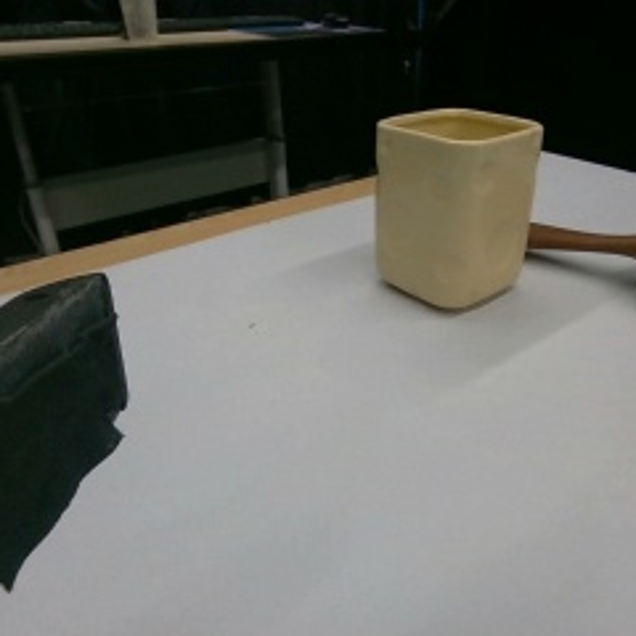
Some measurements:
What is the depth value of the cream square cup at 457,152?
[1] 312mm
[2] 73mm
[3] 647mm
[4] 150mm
1
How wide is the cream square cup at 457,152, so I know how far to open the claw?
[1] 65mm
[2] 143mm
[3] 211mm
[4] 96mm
4
